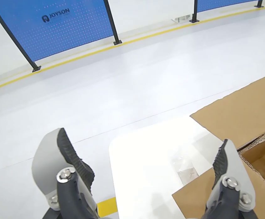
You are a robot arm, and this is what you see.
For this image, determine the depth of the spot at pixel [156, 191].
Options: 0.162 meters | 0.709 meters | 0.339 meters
0.339 meters
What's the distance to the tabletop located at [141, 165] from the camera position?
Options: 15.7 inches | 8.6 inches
15.7 inches
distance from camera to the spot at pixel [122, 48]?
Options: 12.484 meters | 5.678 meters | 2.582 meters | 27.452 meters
2.582 meters
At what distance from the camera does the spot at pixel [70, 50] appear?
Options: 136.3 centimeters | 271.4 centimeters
271.4 centimeters
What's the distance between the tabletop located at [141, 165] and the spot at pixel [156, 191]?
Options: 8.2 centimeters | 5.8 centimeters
8.2 centimeters
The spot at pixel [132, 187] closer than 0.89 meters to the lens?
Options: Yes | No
Yes
